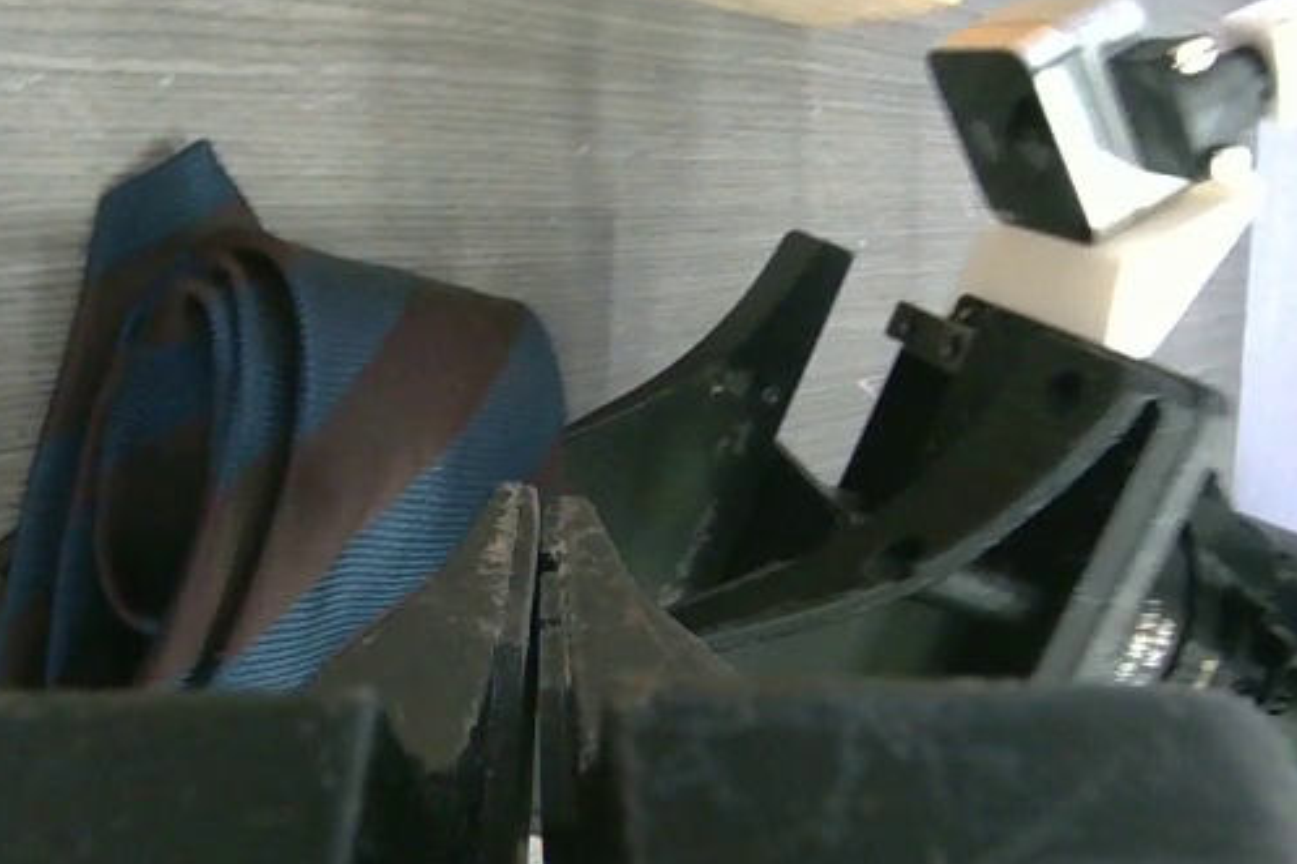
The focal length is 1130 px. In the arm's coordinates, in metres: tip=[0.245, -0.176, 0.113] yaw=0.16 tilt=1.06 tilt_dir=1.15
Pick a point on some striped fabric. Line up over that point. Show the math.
Striped fabric: at (309, 395)
Spot straight below the gripper: (180, 441)
Error right in the picture ≈ -0.013 m (measured parallel to the ground, though from here the point appears right of the landing spot)
Error up in the picture ≈ 0.013 m
Picture right, in the arm's axes = (cos(yaw), sin(yaw)) = (cos(0.16), sin(0.16)) = (0.987, 0.159)
Picture up, in the arm's axes = (-sin(yaw), cos(yaw)) = (-0.159, 0.987)
Move = error right × picture right + error up × picture up = -0.013 × (0.987, 0.159) + 0.013 × (-0.159, 0.987) = (-0.015, 0.011) m
Goal = tip + move = (0.245, -0.176) + (-0.015, 0.011) = (0.230, -0.165) m
Distance to move = √((-0.015)² + 0.011²) = 0.019 m
Lined up to begin with (within 0.02 m)? 0.019 < 0.02, so yes
